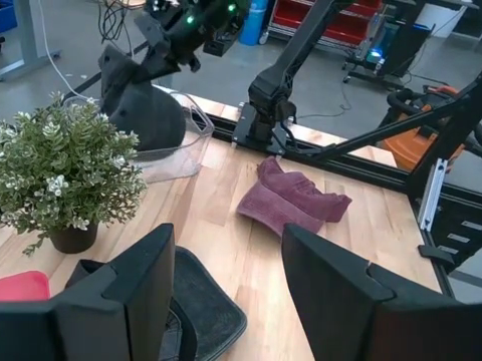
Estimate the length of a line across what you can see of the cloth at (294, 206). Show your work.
True span ~ 14.8 cm
Edge pixels: (254, 185), (324, 222)
Span in pixels = sqrt((324 - 254)**2 + (222 - 185)**2) = 79 px
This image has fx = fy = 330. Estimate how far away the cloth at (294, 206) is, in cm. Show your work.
Depth = focal length * true span / span in pixels = 330 * 14.8 / 79 = 61.8 cm
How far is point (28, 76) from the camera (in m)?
2.753
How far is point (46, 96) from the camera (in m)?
2.573
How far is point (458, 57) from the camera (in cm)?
448.7
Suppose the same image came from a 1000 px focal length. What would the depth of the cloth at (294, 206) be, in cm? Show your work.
Depth = focal length * true span / span in pixels = 1000 * 14.8 / 79 = 187.3 cm
